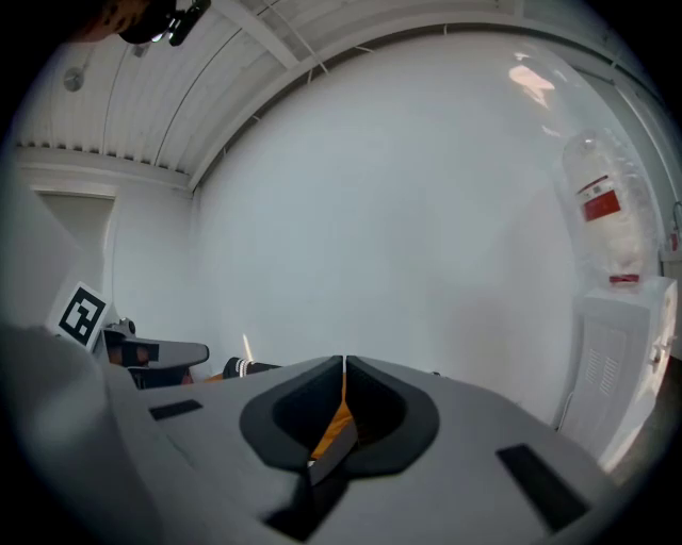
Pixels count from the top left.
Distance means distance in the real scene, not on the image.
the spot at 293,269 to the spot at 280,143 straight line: 88.8 centimetres
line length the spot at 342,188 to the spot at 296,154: 43.7 centimetres
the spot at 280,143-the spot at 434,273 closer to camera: the spot at 434,273
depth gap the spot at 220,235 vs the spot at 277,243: 32.1 centimetres
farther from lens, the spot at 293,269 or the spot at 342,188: the spot at 293,269
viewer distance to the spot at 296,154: 82.3 centimetres
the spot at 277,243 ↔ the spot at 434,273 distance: 79.7 centimetres
